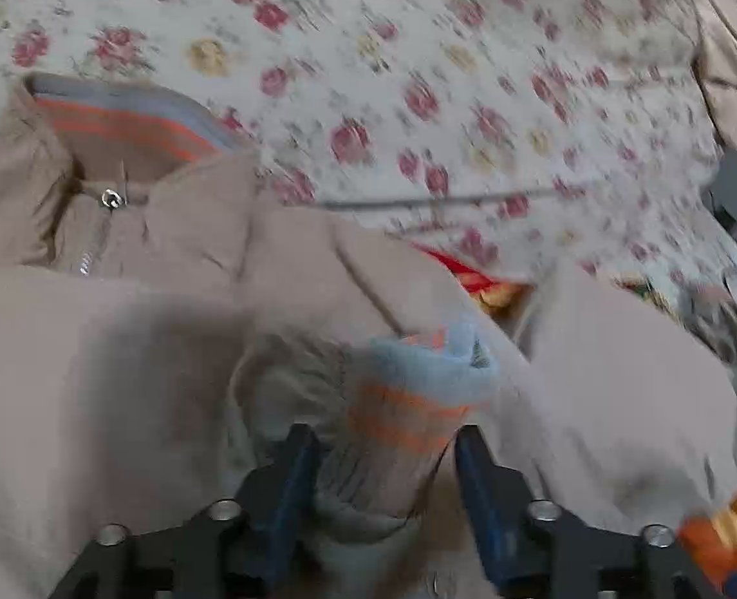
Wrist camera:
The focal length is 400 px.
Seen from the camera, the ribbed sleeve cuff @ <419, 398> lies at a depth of 0.101m.
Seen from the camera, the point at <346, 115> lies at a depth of 0.227m.
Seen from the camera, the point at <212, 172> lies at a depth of 0.174m.
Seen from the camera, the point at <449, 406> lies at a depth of 0.102m.
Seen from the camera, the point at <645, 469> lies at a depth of 0.170m.
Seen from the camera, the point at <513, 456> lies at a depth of 0.152m.
